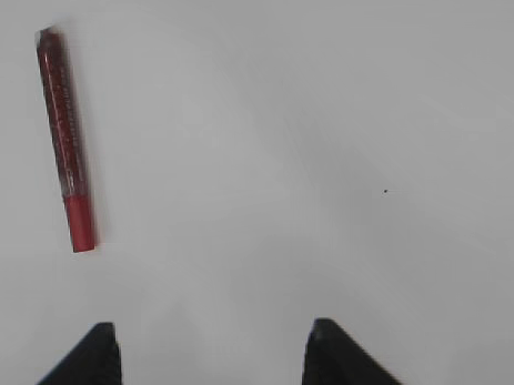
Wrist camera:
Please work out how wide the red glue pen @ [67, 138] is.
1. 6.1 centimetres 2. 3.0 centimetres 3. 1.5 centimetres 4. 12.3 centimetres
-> 3
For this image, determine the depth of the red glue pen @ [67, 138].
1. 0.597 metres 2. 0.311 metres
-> 2
